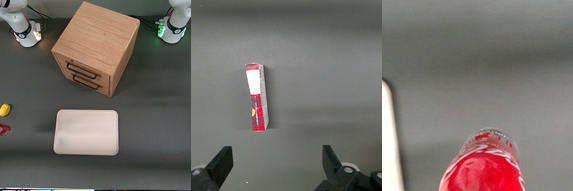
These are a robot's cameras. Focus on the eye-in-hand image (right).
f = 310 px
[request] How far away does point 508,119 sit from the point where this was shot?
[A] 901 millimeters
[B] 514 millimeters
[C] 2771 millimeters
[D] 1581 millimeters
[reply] B
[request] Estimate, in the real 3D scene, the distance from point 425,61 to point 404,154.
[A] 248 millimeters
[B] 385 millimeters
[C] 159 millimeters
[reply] C
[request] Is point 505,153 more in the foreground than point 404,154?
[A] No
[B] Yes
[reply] B
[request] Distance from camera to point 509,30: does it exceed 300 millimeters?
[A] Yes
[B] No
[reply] A
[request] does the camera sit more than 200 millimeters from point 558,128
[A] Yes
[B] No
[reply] A
